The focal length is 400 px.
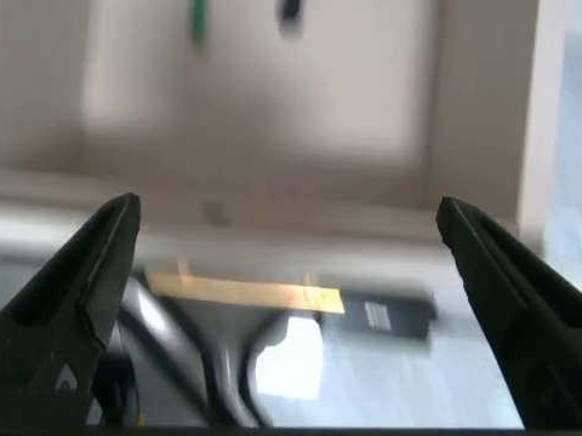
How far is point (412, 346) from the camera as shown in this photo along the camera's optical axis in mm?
733

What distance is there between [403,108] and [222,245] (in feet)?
0.866

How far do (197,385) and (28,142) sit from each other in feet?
1.244

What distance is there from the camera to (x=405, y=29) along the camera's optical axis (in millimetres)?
399

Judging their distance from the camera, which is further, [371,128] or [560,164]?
[560,164]

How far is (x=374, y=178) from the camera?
39.5cm

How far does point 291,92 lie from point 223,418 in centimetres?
43.4

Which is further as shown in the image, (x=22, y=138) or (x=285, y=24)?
(x=285, y=24)

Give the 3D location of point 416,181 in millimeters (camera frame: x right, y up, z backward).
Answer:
(121, 36, -397)

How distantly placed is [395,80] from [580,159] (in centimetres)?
63.4

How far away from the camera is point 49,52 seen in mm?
294

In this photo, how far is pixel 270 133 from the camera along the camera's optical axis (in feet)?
1.274

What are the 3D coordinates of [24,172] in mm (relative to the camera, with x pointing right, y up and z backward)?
(-195, 34, -277)

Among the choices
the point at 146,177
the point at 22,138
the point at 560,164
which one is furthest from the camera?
the point at 560,164

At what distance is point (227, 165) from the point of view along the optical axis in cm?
38.4

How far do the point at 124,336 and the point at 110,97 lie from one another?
30.8cm

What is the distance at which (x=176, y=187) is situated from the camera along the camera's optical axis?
14.86 inches

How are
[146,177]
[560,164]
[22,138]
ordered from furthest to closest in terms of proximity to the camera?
[560,164] → [146,177] → [22,138]

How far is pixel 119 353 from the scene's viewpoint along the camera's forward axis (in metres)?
0.511

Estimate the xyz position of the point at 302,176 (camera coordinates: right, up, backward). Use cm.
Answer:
(1.1, 4.1, -38.9)

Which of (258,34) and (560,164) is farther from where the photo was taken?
(560,164)

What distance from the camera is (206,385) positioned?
53.0 cm
